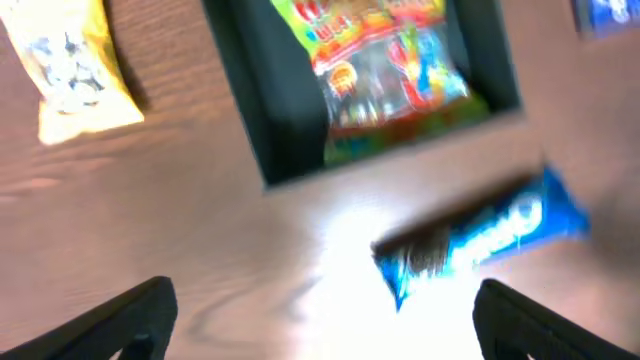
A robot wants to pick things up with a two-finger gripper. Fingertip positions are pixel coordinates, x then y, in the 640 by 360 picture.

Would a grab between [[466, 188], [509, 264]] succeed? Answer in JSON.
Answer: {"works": true}

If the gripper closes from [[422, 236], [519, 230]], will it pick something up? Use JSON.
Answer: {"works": false, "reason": "too_narrow"}

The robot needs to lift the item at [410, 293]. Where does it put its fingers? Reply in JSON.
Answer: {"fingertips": [[454, 197], [484, 268]]}

